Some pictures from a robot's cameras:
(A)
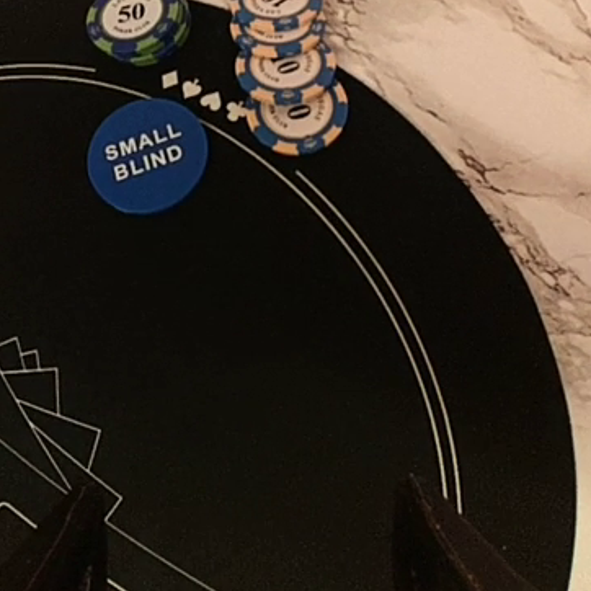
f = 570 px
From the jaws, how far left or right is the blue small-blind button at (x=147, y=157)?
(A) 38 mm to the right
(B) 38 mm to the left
B
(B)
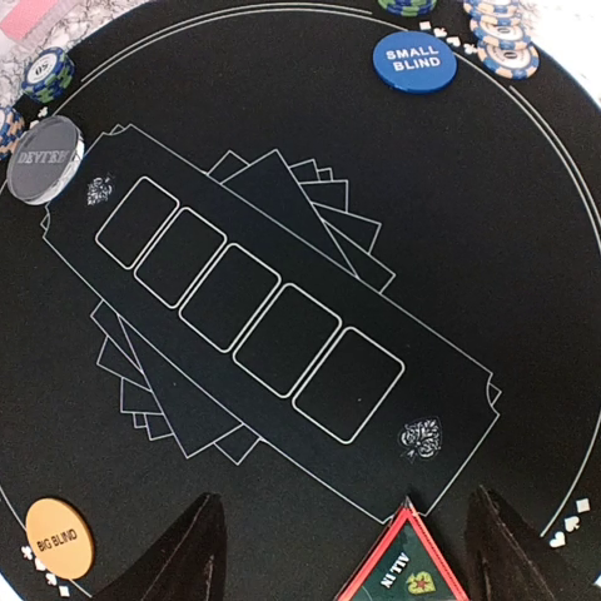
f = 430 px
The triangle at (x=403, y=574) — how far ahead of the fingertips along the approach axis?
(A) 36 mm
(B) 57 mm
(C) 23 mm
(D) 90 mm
A
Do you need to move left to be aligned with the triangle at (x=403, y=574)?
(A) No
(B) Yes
A
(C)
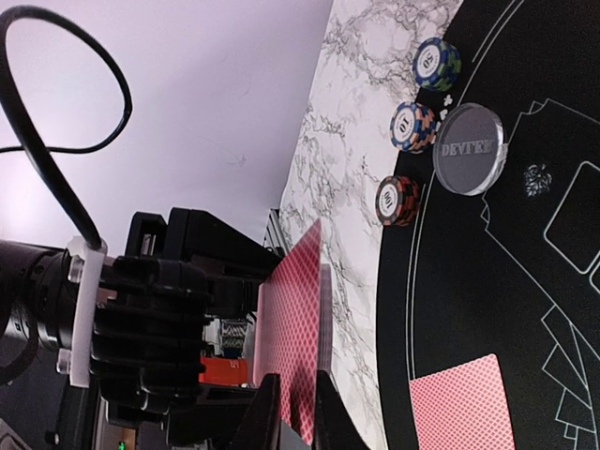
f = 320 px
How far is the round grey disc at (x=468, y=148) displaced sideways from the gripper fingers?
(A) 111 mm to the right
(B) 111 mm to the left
A
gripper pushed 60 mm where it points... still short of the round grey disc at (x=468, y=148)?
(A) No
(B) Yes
B
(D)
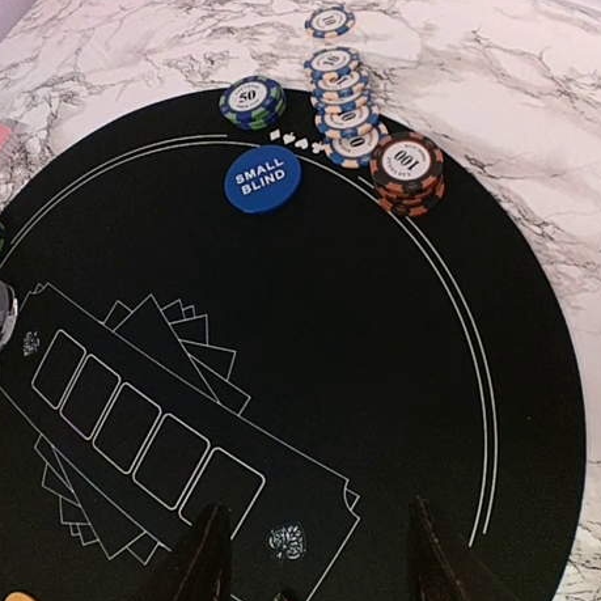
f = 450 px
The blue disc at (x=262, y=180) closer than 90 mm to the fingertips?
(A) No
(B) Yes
A
